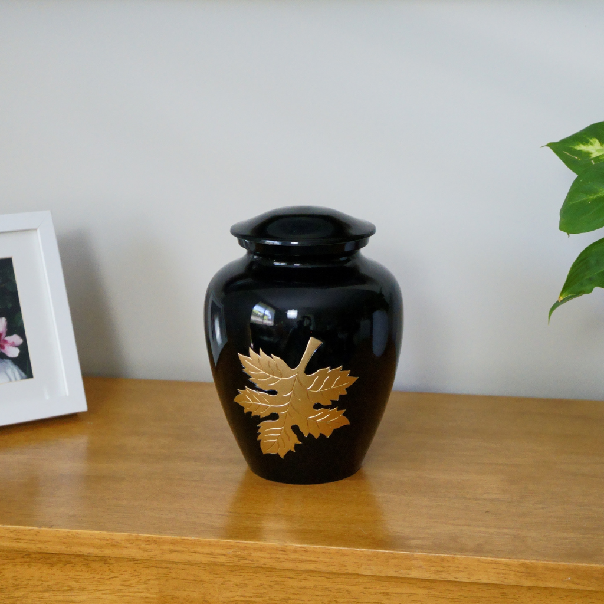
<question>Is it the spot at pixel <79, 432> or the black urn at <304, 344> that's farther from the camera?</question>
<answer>The spot at pixel <79, 432></answer>
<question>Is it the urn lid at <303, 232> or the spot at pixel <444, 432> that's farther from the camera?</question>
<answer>The spot at pixel <444, 432></answer>
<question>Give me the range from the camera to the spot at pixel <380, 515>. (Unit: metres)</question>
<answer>Approx. 0.804 m</answer>
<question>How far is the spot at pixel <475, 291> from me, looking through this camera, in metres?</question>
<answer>Approx. 1.071 m</answer>
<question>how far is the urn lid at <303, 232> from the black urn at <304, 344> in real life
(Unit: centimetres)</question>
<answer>Approx. 10.2 cm</answer>
